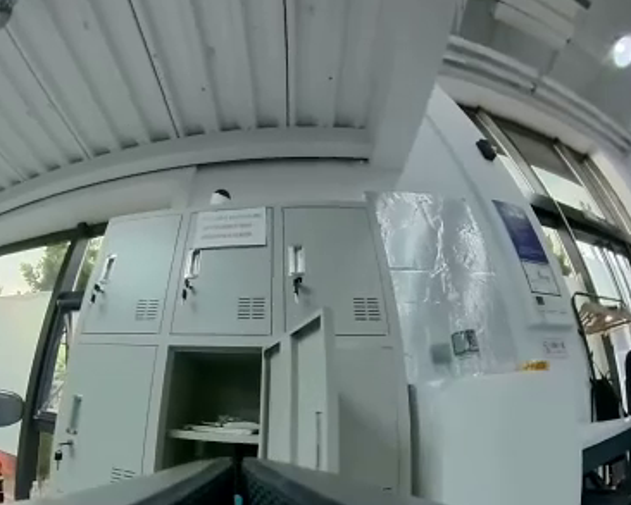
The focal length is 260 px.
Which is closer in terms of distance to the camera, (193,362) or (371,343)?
(371,343)

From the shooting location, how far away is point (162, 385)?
1.536 feet

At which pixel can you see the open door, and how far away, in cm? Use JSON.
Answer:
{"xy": [300, 395], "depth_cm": 39.2}

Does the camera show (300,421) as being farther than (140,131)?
No

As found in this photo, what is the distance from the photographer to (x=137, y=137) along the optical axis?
1.48 metres

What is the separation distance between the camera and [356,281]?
70.1 cm

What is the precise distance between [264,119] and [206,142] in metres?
0.40

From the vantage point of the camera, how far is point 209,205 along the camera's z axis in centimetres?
80.8

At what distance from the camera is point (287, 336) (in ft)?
1.55

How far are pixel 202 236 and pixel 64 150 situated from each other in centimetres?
169.8

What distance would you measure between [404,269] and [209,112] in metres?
1.47

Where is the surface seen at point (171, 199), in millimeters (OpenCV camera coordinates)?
(-923, -398, 1588)

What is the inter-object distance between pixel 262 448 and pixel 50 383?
5.185ft

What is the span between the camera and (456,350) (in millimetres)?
635

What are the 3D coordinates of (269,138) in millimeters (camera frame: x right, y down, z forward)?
(-256, -717, 1630)

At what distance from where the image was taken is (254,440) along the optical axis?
0.47 m

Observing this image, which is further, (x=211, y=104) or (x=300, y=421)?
(x=211, y=104)

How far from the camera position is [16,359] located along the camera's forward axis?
90.5 cm
